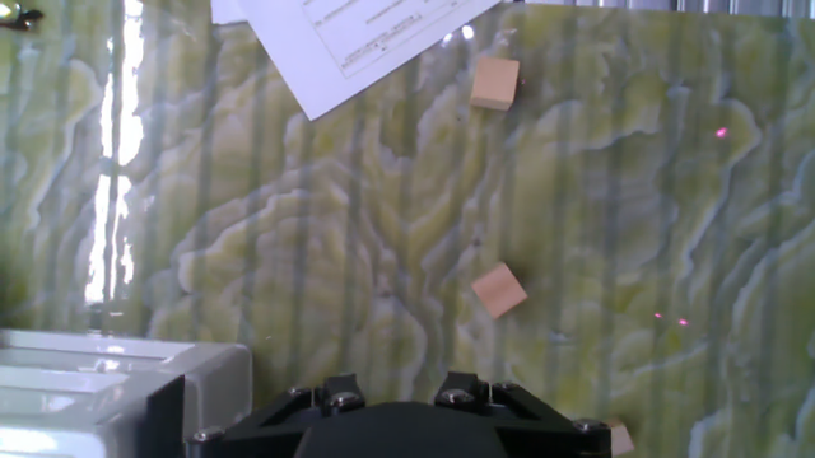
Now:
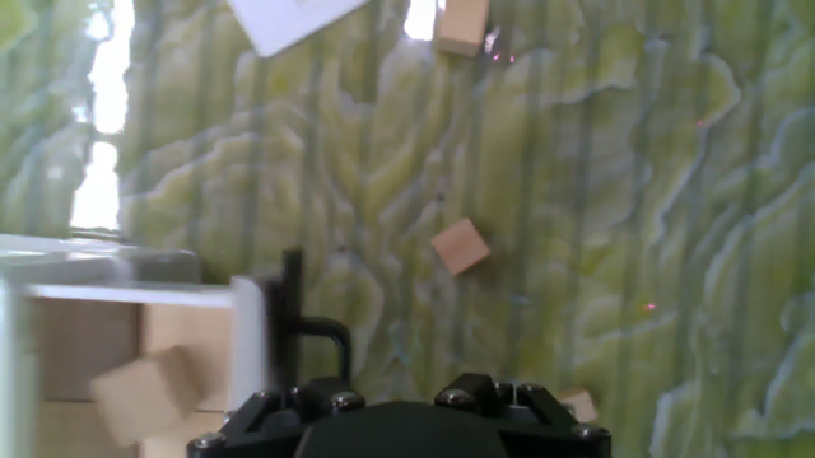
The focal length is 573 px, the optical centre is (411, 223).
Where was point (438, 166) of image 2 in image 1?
[475, 213]
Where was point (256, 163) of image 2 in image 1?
[306, 216]
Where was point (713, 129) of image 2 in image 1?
[736, 169]
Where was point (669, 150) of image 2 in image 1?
[694, 191]
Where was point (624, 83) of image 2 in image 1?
[649, 128]
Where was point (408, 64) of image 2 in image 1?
[444, 119]
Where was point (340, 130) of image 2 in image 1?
[382, 183]
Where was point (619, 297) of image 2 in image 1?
[651, 331]
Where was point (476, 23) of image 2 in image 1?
[509, 82]
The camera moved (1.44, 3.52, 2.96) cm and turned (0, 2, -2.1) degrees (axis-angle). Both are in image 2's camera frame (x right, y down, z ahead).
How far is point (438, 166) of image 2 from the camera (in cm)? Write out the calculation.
Same point in image 1: (475, 213)
Lens distortion: small
Corrected for the turn = (475, 213) rotated by (0, -2, 2.1) degrees = (455, 215)
Shift in y = 215 - 166 = 49 px
Pixels from centre = 215 - 223 = -8 px
Depth = (focal length · move down - pixels from centre · move ahead) / shift = (573 · 3.52 - (-8) · 2.96) / 49 = (2016.96 - (-23.68)) / 49 = 2040.64 / 49 = 41.6 cm
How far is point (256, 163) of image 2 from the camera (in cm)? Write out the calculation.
Same point in image 1: (306, 216)
Lens distortion: small
Corrected for the turn = (306, 216) rotated by (0, -2, 2.1) degrees = (286, 212)
Shift in y = 212 - 163 = 49 px
Pixels from centre = 212 - 223 = -11 px
Depth = (focal length · move down - pixels from centre · move ahead) / shift = (573 · 3.52 - (-11) · 2.96) / 49 = (2016.96 - (-32.56)) / 49 = 2049.52 / 49 = 41.8 cm
